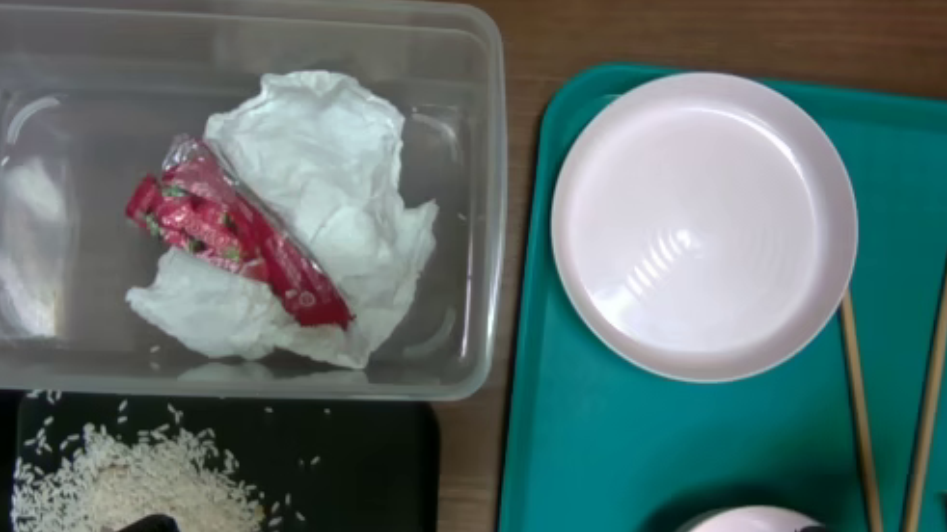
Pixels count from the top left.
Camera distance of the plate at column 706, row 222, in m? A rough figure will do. 0.39 m.
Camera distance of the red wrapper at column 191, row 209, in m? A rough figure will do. 0.35 m.
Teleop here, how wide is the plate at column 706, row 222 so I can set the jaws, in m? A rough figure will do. 0.19 m.
